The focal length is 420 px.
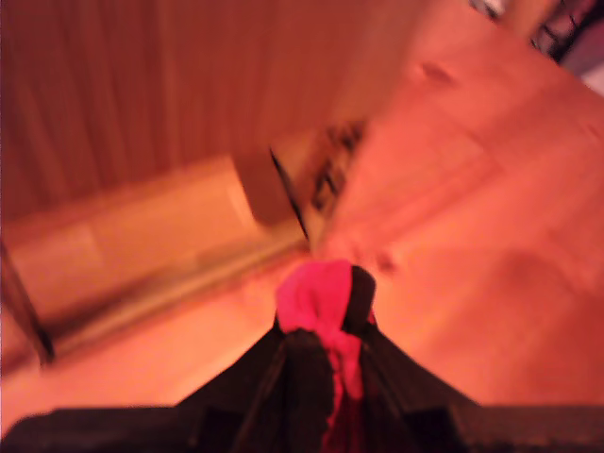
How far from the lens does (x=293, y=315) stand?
10.9 centimetres

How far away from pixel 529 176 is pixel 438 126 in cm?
8.1

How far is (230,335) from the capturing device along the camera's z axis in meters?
0.216

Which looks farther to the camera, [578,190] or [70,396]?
[578,190]

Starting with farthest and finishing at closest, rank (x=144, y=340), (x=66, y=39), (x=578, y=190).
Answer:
1. (x=578, y=190)
2. (x=144, y=340)
3. (x=66, y=39)

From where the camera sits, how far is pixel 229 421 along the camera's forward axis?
63 mm

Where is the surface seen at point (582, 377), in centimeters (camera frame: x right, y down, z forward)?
(15.8, 8.4, 24.2)

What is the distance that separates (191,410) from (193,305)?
0.566ft

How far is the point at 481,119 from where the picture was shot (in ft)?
1.217

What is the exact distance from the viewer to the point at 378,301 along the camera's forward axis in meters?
0.245

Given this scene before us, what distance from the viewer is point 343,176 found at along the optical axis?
204mm

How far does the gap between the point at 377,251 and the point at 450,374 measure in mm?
81

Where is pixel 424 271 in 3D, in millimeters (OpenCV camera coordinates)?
(74, 26, 264)

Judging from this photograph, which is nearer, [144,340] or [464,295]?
[144,340]

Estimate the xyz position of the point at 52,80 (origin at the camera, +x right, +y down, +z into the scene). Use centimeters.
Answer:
(-5.4, -3.2, 9.2)

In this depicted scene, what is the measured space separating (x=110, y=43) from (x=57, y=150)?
31 millimetres

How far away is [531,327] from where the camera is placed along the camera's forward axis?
25.5cm

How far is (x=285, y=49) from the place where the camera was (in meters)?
0.121

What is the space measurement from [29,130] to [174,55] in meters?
0.037

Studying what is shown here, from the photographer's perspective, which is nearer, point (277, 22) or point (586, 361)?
point (277, 22)

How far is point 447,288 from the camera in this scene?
26.0cm

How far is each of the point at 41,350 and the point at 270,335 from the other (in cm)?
12.5

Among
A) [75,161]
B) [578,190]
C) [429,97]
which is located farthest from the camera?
[429,97]
